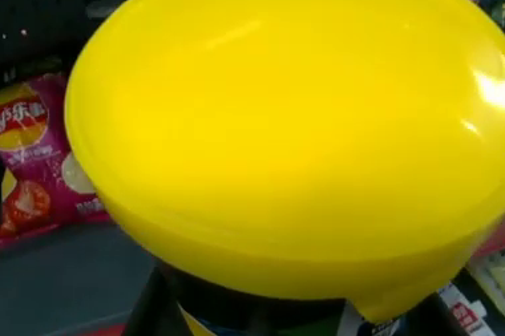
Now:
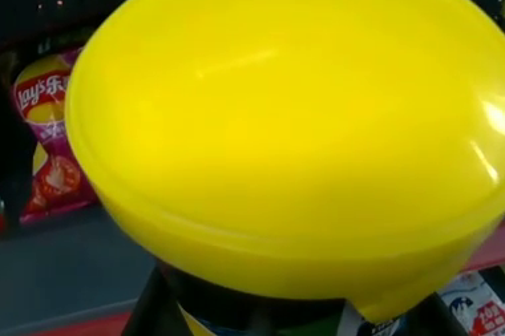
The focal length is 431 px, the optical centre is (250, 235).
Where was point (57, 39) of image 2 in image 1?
[22, 68]
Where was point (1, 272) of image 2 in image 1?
out of view
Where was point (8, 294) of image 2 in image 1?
out of view
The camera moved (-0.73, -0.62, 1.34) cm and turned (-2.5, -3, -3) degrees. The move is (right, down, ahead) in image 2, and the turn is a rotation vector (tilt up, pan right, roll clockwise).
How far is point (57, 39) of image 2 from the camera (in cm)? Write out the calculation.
Same point in image 1: (22, 68)
Lens distortion: small
With the camera's turn undone = (22, 68) rotated by (2.5, 3, 3) degrees = (56, 39)
Shift in x = 56 - 57 = -1 px, too small to triangulate
Depth by eye ~ 46.3 cm
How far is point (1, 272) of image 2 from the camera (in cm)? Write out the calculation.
Same point in image 1: out of view, so can't triangulate
Depth by eye ~ 42.3 cm
